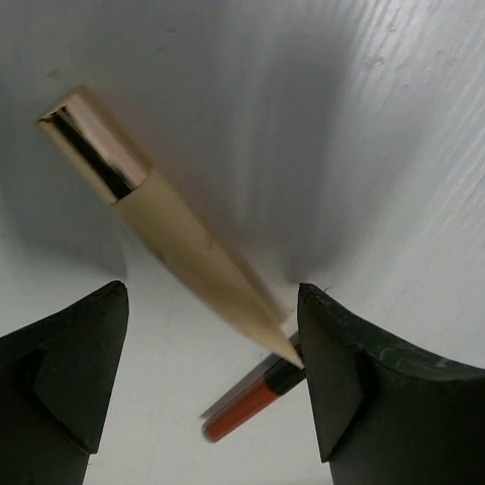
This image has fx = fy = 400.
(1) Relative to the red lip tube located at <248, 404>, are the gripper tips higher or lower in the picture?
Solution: higher
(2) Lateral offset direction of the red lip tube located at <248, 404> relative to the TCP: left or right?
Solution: right
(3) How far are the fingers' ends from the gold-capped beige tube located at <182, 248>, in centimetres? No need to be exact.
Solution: 3
